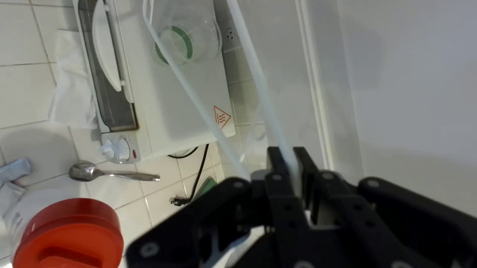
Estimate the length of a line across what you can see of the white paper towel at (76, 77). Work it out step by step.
True span ~ 18.0 cm
Edges: (72, 126), (80, 40)
Span in the image = sqrt((80 - 72)**2 + (126 - 40)**2) = 86 px
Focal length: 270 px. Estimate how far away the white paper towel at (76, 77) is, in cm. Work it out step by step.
Depth = focal length * true span / span in the image = 270 * 18.0 / 86 = 56.5 cm
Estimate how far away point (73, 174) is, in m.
0.541
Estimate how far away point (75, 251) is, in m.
0.344
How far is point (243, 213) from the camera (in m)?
0.120
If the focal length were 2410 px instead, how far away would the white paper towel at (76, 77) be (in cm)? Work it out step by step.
Depth = focal length * true span / span in the image = 2410 * 18.0 / 86 = 504.4 cm
